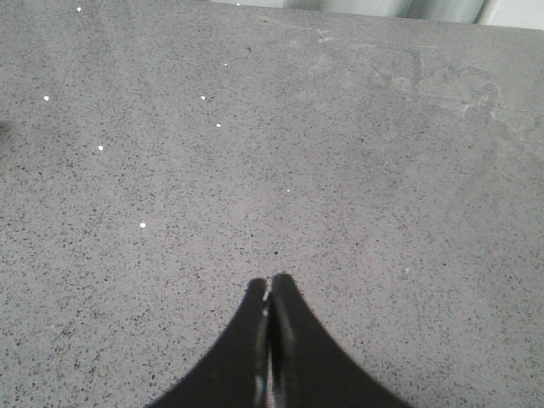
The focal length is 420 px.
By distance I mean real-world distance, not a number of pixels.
Query: Between the spot at pixel x=142, y=202 and the spot at pixel x=357, y=99, how far is it? Answer in a sentence.
Result: My estimate is 285 millimeters.
Query: Between the spot at pixel x=359, y=42 and the spot at pixel x=308, y=104, how far is it? Answer in a sentence.
Result: My estimate is 163 millimeters.
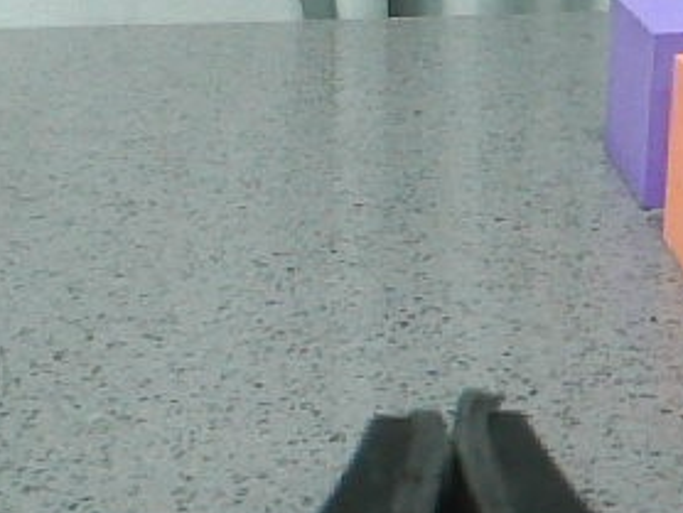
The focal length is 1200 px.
Query: Between the spot at pixel x=436, y=327 and the spot at pixel x=490, y=295, how far is it? Answer in a sentence.
Result: My estimate is 25 millimeters.
Query: Between the spot at pixel x=318, y=315 and the spot at pixel x=644, y=445, how far is it? Answer in a sentence.
Result: My estimate is 104 millimeters.
